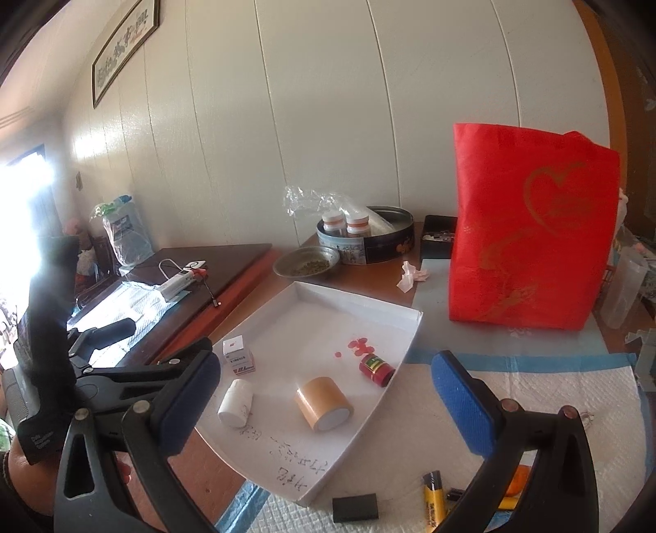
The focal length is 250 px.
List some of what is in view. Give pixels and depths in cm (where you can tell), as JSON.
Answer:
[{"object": "small white box", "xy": [238, 355], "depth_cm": 32.9}, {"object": "yellow lighter", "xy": [433, 505]}, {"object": "red bottle", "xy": [376, 370], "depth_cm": 29.1}, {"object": "white bottle", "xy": [235, 402], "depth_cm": 26.6}, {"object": "black block", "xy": [354, 508]}]

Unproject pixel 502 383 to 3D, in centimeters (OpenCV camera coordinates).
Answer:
(23.2, 14.0, 25.0)

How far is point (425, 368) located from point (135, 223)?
1.71 meters

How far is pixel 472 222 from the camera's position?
27.7 cm

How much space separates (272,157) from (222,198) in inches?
12.96

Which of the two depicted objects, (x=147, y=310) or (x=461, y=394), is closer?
(x=461, y=394)

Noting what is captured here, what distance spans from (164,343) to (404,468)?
60.2 centimetres

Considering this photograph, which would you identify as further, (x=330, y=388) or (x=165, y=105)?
(x=165, y=105)

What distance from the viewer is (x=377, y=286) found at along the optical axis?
49.6 centimetres

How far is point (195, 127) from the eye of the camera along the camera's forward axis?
2.784 feet

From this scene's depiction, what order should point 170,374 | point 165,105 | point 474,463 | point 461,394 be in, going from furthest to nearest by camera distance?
point 165,105
point 474,463
point 170,374
point 461,394

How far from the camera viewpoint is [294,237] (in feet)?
3.16

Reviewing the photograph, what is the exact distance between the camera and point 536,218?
22.4 cm

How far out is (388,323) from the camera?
0.39 metres

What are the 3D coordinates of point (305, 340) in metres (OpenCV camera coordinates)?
(-0.033, 0.102, 0.398)

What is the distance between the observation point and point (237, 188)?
94.0 centimetres

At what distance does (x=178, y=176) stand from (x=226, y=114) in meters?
0.46

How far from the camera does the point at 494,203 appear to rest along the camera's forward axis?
0.25 metres
